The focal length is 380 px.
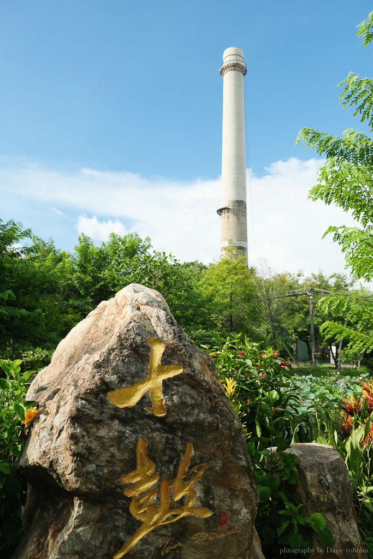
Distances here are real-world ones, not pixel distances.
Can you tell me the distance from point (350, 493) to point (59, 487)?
209cm

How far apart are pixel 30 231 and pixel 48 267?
2.33m

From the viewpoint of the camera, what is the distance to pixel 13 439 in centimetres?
206

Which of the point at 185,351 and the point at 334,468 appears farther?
the point at 334,468

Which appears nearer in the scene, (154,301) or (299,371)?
(154,301)

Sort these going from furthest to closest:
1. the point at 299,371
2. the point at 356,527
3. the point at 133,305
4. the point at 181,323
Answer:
the point at 299,371
the point at 181,323
the point at 356,527
the point at 133,305

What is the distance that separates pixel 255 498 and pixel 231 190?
25.9 metres

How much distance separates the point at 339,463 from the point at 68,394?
206 cm

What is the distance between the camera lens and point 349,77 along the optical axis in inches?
237

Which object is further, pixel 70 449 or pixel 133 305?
pixel 133 305

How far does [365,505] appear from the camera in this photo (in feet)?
10.6

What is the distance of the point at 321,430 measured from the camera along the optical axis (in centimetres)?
383

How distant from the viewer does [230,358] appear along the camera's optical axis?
12.1ft

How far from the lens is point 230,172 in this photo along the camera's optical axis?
26.5 meters

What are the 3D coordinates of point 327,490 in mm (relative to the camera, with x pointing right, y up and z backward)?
(982, -1465, -2629)

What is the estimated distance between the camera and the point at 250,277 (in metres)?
18.3

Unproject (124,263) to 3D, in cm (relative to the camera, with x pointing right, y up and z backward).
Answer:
(-141, 37, -864)

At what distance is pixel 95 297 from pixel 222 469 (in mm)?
10954

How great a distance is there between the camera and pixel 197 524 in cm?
183

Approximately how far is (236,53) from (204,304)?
24.9m

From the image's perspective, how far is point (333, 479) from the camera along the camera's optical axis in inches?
104

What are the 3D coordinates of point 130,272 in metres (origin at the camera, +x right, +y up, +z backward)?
(-1.27, 0.17, -8.62)

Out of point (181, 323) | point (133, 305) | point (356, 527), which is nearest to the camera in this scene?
point (133, 305)
